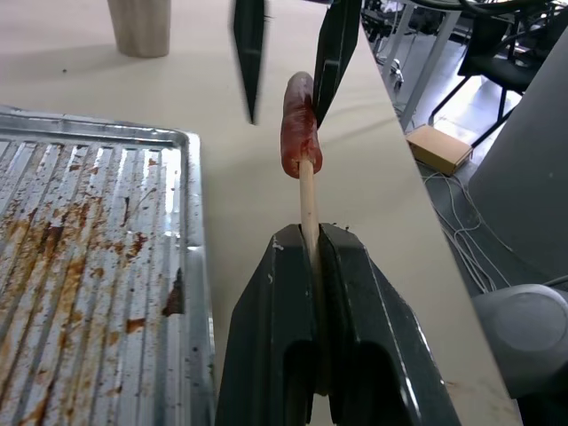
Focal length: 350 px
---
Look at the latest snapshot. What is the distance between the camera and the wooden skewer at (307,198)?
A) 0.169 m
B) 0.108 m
B)
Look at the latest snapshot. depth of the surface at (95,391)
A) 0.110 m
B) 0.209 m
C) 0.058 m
A)
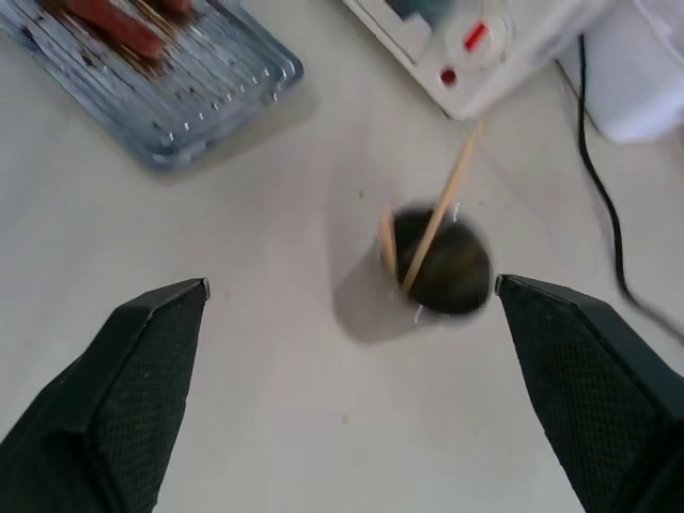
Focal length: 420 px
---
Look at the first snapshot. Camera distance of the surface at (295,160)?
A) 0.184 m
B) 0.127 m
B)
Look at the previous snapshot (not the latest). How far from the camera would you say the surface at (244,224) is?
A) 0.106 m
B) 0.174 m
B)
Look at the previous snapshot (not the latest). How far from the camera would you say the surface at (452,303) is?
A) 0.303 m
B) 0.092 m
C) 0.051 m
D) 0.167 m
D)
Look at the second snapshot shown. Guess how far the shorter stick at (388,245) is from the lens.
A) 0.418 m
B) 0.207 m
B)
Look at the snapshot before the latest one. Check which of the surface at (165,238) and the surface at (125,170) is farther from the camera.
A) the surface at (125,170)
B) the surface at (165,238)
A)
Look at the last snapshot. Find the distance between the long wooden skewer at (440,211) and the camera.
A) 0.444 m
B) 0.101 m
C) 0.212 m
C)
